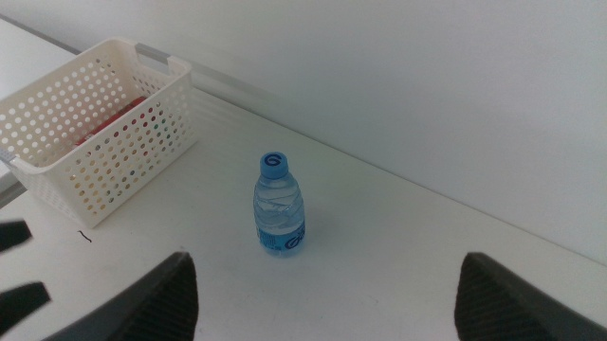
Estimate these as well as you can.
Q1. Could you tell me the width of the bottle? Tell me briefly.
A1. The true width of the bottle is 0.061 m.

